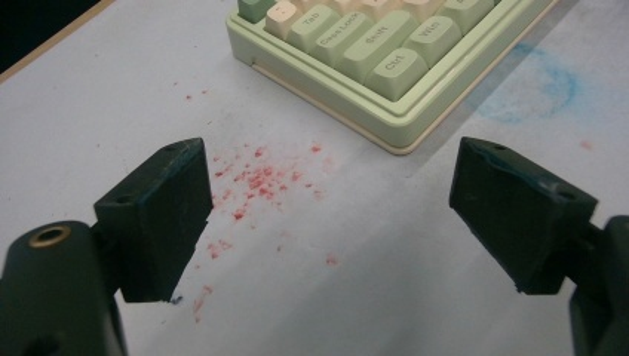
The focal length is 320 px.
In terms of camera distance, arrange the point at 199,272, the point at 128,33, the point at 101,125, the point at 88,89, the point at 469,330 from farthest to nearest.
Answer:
1. the point at 128,33
2. the point at 88,89
3. the point at 101,125
4. the point at 199,272
5. the point at 469,330

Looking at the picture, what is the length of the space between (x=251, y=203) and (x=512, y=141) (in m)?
0.119

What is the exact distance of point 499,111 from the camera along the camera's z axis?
14.3 cm

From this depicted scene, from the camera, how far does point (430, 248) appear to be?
0.122 metres

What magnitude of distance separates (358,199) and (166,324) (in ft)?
0.325

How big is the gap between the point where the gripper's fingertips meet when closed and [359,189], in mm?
41

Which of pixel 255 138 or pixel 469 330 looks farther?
pixel 255 138

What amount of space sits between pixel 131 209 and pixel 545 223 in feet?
0.291

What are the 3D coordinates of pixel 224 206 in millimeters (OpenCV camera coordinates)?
(-45, 14, 161)

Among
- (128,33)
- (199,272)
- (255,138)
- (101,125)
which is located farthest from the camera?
(128,33)

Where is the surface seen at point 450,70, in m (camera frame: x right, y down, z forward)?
(0.057, -0.046, 0.136)

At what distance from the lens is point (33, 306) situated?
0.051m

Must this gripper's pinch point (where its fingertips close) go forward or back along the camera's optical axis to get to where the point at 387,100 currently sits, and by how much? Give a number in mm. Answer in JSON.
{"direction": "forward", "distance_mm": 29}

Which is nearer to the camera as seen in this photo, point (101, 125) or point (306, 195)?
point (306, 195)

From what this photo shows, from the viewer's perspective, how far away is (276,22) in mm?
170

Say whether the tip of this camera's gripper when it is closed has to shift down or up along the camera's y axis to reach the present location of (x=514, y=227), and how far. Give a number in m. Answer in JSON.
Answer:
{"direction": "down", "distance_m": 0.017}

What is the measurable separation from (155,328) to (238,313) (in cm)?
4.0

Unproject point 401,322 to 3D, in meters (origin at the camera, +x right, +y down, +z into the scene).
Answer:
(0.030, 0.051, 0.113)

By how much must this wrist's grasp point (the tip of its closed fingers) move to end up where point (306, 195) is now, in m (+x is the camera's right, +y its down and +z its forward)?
(-0.009, 0.012, 0.043)

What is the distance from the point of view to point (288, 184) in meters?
0.157

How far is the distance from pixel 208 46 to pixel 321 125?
0.436ft

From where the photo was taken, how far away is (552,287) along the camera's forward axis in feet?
0.242

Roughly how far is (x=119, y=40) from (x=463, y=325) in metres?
0.346

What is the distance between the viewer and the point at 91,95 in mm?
258

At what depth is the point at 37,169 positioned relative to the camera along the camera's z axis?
0.742 ft

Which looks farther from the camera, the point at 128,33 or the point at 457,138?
the point at 128,33

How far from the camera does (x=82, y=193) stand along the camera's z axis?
199 millimetres
